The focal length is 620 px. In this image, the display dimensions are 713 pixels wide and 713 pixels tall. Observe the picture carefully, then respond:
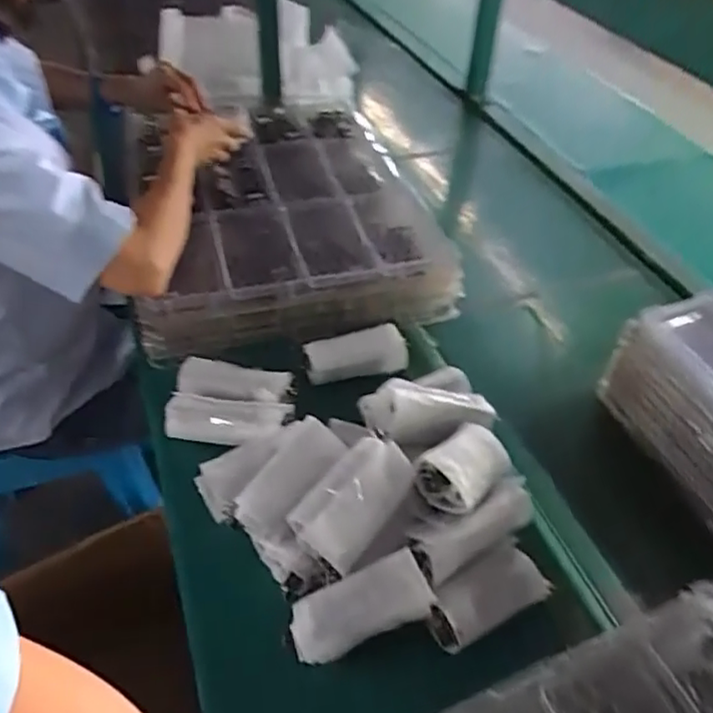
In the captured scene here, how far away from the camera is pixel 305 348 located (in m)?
0.736

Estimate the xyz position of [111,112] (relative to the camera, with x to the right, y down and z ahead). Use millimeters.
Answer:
(-366, -365, 927)

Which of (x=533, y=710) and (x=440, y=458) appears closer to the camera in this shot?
(x=533, y=710)

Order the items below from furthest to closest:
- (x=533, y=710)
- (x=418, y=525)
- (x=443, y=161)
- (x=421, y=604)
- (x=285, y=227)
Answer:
1. (x=443, y=161)
2. (x=285, y=227)
3. (x=418, y=525)
4. (x=421, y=604)
5. (x=533, y=710)

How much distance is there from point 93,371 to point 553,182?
1.041 meters

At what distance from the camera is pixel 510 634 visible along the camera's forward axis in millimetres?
604

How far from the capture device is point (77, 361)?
0.912 metres

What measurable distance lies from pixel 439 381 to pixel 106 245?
0.387 m

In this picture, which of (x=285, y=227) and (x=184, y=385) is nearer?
(x=184, y=385)

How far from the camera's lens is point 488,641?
0.610m

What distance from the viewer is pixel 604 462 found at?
2.879 feet

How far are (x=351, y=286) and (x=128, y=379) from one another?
0.422 meters

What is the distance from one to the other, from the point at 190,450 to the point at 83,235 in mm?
249

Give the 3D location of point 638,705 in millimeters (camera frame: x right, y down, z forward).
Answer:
(215, 266, 473)

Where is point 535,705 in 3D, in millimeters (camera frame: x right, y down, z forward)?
(129, 252, 448)

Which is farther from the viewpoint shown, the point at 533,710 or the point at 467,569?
the point at 467,569

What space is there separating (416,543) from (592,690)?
0.167 meters

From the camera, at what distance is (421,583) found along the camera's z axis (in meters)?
0.499

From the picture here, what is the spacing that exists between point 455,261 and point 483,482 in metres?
0.327

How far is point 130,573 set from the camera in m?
0.989

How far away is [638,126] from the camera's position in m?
1.254

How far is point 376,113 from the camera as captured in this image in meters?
1.407

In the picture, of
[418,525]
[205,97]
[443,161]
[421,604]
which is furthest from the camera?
[443,161]
